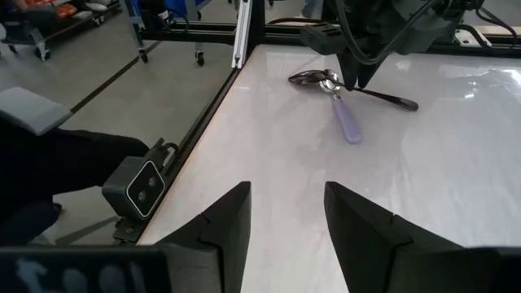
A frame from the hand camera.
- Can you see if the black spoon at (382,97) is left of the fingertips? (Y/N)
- N
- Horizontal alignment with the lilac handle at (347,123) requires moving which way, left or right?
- right
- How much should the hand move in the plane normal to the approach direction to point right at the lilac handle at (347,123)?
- right 0.102 metres, down 0.039 metres
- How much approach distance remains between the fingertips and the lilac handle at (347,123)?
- 0.258 metres
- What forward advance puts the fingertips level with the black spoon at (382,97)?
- 0.308 metres
